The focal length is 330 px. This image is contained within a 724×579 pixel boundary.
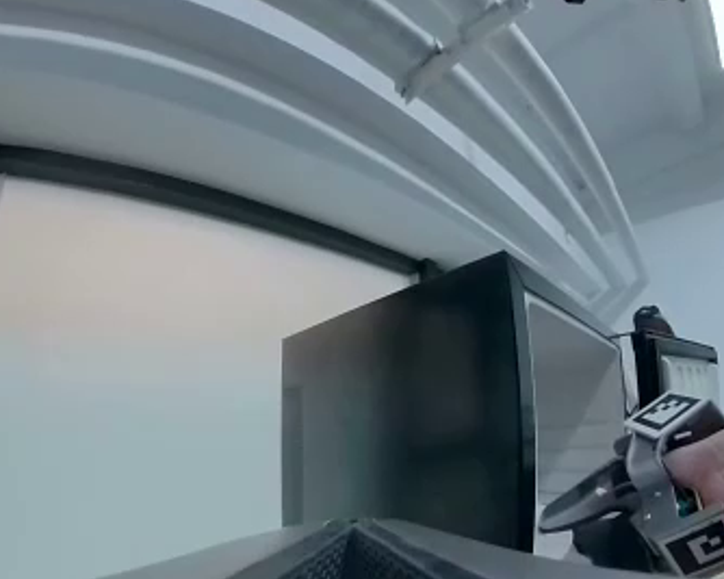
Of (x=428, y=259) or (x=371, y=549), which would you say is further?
(x=428, y=259)

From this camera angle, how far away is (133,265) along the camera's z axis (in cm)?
78.2

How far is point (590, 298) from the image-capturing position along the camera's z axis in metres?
2.527

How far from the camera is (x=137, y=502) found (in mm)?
576

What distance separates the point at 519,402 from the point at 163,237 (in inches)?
38.12

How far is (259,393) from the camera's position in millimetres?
876

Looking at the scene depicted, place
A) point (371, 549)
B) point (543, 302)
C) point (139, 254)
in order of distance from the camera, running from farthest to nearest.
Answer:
point (139, 254) > point (543, 302) > point (371, 549)

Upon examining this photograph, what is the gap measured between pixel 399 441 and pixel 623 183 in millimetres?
3322

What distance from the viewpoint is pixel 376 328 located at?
0.992 ft

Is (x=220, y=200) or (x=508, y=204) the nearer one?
(x=220, y=200)

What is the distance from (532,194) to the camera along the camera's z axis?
1.380 m

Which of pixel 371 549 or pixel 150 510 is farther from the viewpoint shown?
pixel 150 510

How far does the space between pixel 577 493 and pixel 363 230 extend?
1124 millimetres

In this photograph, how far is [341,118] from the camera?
1016mm

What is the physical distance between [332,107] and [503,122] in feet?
1.787

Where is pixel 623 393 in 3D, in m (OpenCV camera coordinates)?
(0.407, 0.141, 0.417)

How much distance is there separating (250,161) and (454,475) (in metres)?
0.920

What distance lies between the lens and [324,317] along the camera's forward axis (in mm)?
1111

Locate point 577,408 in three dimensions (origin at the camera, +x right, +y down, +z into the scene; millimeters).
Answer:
(354, 178, 457)

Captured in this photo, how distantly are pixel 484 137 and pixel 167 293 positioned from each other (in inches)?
43.66

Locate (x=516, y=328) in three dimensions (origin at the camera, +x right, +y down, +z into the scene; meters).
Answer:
(0.100, 0.023, 0.202)

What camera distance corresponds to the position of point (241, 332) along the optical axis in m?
0.909

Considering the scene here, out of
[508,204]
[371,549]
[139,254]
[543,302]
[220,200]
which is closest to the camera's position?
[371,549]
